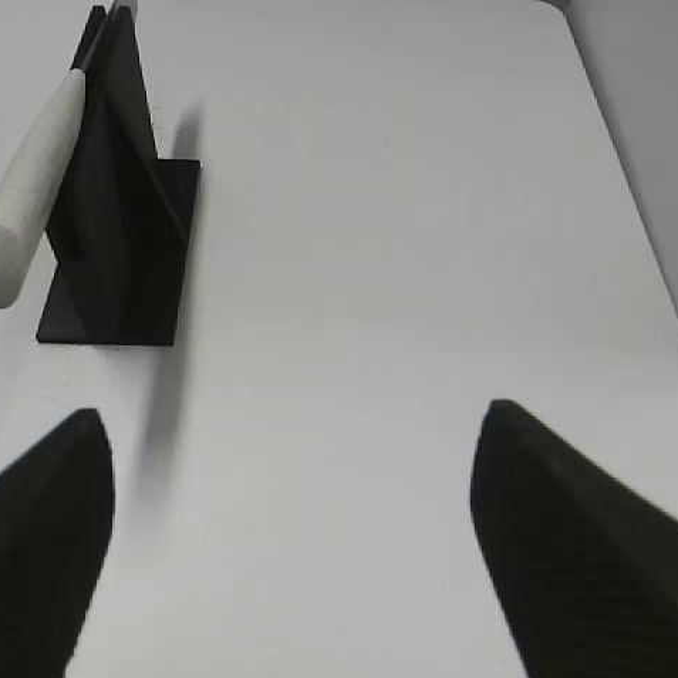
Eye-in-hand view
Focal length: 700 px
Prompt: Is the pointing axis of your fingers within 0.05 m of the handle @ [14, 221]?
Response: no

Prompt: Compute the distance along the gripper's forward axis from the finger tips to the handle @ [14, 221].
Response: 0.158 m

